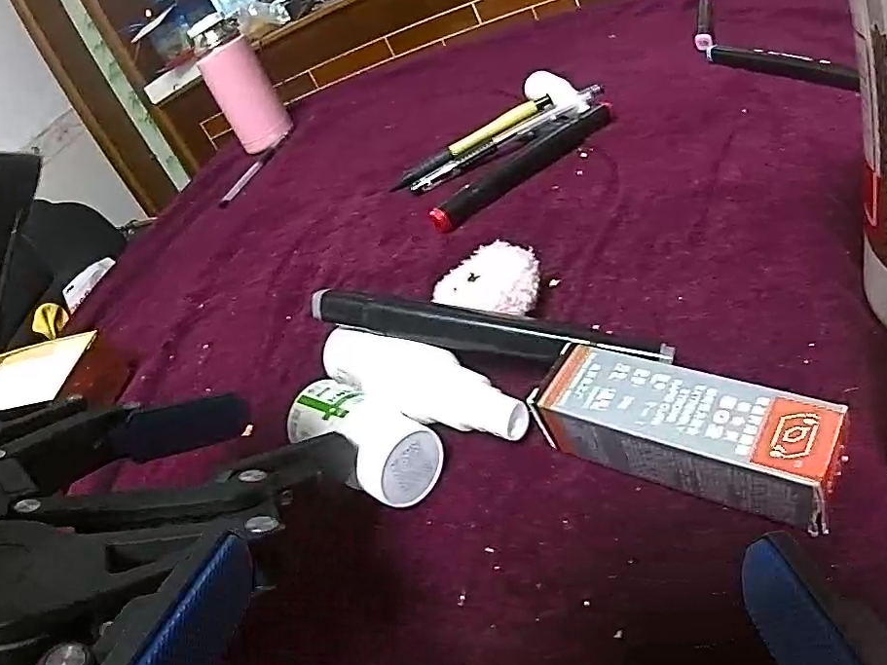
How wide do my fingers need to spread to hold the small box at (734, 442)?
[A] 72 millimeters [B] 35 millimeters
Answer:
[B] 35 millimeters
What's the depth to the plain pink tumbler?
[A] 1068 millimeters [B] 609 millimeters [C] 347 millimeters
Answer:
[B] 609 millimeters
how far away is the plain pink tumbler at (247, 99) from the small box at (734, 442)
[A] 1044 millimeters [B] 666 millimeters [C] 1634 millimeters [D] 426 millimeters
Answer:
[B] 666 millimeters
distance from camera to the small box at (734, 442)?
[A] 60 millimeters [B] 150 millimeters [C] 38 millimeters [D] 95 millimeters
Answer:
[B] 150 millimeters
